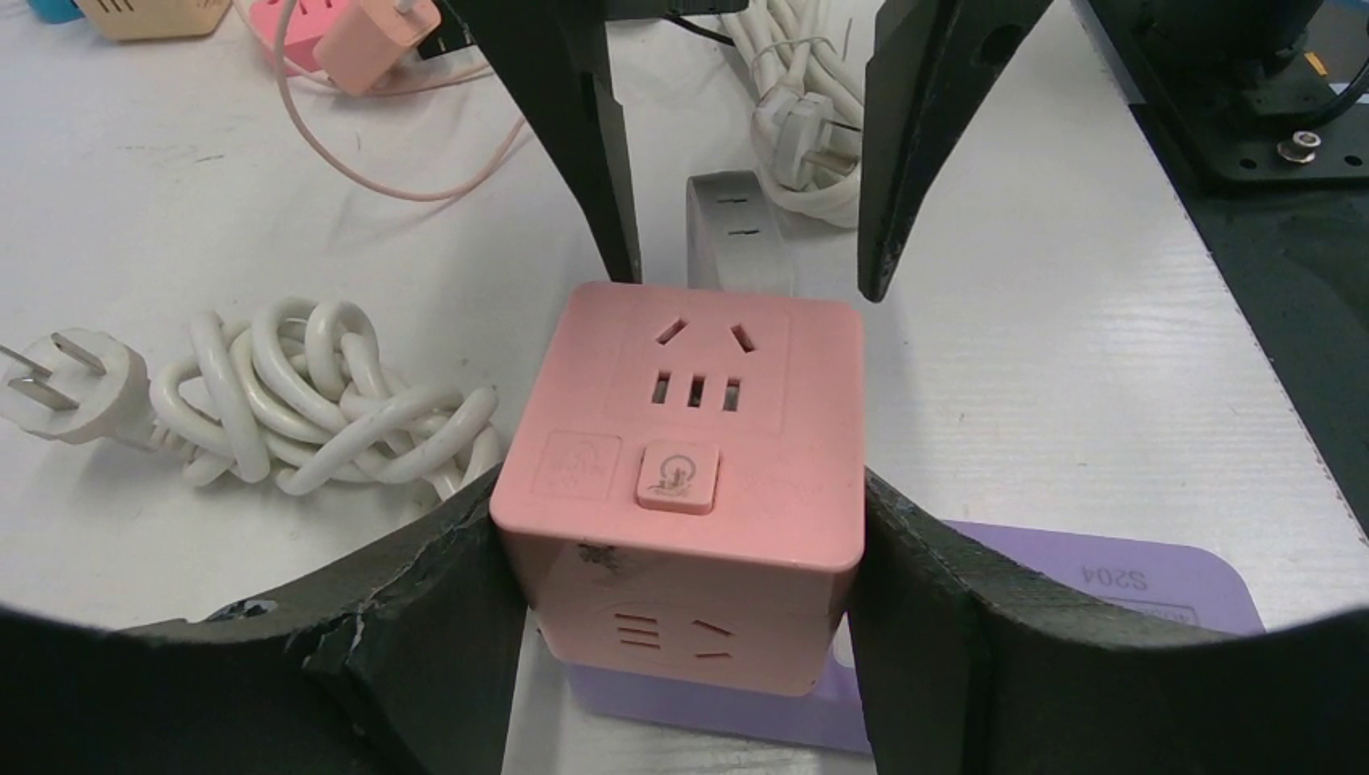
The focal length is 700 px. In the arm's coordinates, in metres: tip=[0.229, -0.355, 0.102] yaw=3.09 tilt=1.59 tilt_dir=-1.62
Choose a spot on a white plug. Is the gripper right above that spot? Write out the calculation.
White plug: at (73, 394)
Where the gripper would land: (687, 480)
Offset right in the picture ≈ -0.177 m
Offset up in the picture ≈ 0.044 m
Picture right, in the arm's axes = (cos(yaw), sin(yaw)) = (cos(3.09), sin(3.09)) = (-0.999, 0.052)
Picture up, in the arm's axes = (-sin(yaw), cos(yaw)) = (-0.052, -0.999)
Move = offset right × picture right + offset up × picture up = -0.177 × (-0.999, 0.052) + 0.044 × (-0.052, -0.999) = (0.175, -0.053) m
New position = tip + move = (0.229, -0.355) + (0.175, -0.053) = (0.404, -0.408) m
Distance to move = √(0.175² + (-0.053)²) = 0.183 m
Lined up (within 0.02 m)? 0.183 ≥ 0.02, so no
